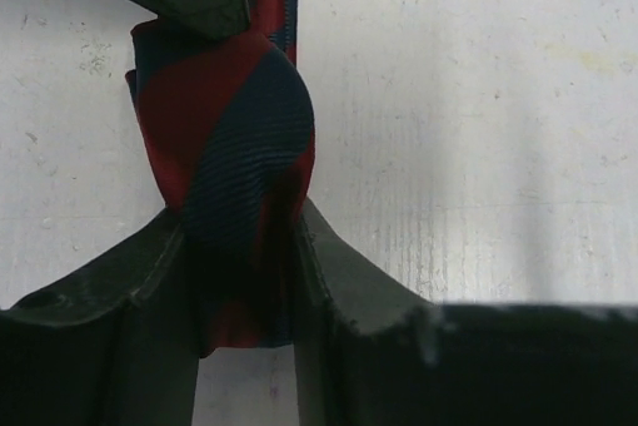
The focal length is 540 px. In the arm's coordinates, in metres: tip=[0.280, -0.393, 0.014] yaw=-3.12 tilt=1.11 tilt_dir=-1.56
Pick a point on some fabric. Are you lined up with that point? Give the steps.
Fabric: at (220, 95)
Going straight down, the gripper lands at: (248, 201)
Gap right in the image: about -0.006 m
Gap up in the image: about 0.019 m
Image right, in the arm's axes = (cos(yaw), sin(yaw)) = (cos(-3.12), sin(-3.12)) = (-1.000, -0.022)
Image up, in the arm's axes = (-sin(yaw), cos(yaw)) = (0.022, -1.000)
Move = gap right * image right + gap up * image up = -0.006 * (-1.000, -0.022) + 0.019 * (0.022, -1.000) = (0.006, -0.019) m
Goal = tip + move = (0.280, -0.393) + (0.006, -0.019) = (0.286, -0.412) m
Distance to move = sqrt(0.006^2 + (-0.019)^2) = 0.01992 m
Lined up (within 0.02 m)? 0.01992 < 0.02, so yes
